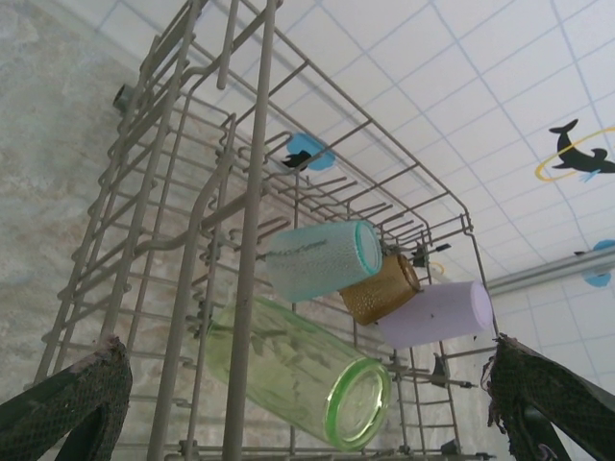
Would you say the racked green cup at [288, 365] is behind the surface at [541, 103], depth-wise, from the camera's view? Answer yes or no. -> No
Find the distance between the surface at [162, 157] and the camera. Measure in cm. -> 40.5 cm
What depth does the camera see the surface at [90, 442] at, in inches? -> 3.2 in
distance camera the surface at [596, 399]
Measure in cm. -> 6.4 cm
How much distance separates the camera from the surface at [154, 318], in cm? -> 33.2 cm
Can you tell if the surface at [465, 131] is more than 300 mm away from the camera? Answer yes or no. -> Yes
